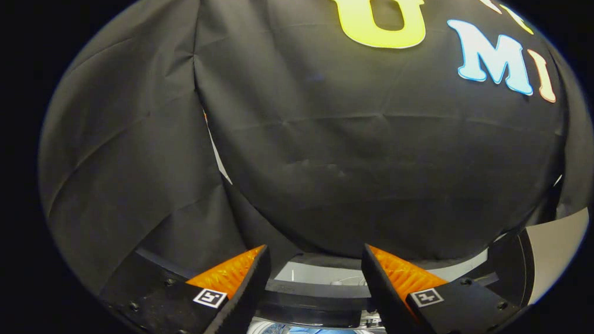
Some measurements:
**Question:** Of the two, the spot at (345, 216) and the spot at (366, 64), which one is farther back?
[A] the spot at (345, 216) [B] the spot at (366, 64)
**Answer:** A

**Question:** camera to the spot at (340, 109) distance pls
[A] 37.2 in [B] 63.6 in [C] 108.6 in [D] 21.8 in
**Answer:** D

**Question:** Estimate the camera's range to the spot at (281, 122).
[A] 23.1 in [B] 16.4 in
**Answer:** A

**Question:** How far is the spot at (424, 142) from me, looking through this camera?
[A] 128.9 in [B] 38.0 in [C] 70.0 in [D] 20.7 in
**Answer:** D

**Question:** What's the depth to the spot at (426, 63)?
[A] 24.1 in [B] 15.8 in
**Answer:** B

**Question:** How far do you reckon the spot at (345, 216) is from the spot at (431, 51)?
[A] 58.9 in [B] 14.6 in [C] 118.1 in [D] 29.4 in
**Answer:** D

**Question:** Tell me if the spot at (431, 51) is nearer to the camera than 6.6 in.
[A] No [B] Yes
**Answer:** A

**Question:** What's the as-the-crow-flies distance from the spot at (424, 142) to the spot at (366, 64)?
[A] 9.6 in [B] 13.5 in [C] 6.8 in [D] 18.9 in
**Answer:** B

